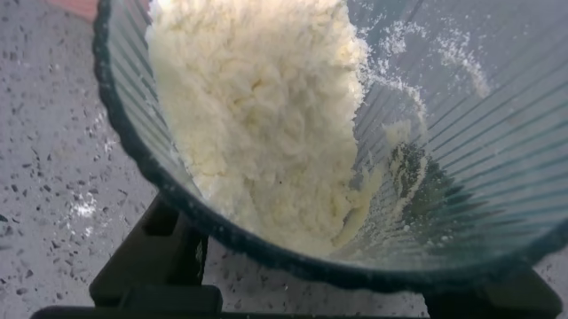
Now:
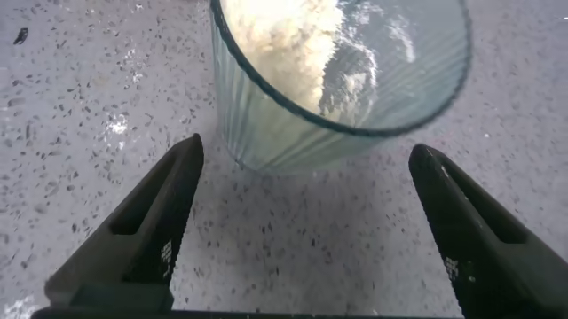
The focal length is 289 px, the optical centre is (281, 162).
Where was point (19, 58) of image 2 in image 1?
out of view
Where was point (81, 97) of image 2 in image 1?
[39, 174]
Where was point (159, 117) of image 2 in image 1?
[135, 193]
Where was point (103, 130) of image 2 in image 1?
[66, 214]
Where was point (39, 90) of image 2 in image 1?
out of view
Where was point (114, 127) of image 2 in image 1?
[79, 209]
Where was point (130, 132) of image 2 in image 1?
[100, 214]
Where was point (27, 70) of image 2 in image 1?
out of view
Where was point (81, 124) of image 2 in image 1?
[38, 208]
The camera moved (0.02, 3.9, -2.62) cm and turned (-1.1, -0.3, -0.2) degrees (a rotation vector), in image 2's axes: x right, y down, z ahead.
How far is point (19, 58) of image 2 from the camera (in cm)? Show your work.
Same point in image 1: out of view, so can't triangulate
Depth ≈ 15.7 cm
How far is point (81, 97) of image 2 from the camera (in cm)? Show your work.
Same point in image 1: (39, 174)
Lens distortion: small
With the camera's turn undone = (39, 174) rotated by (1.1, 0.3, 0.2) degrees = (42, 168)
Shift in y = 168 - 97 = 71 px
Pixels from centre = 168 - 162 = 6 px
Depth = (focal length · move down - pixels from centre · move ahead) / shift = (289 · 3.9 - 6 · (-2.62)) / 71 = (1127.1 - (-15.72)) / 71 = 1142.82 / 71 = 16.1 cm
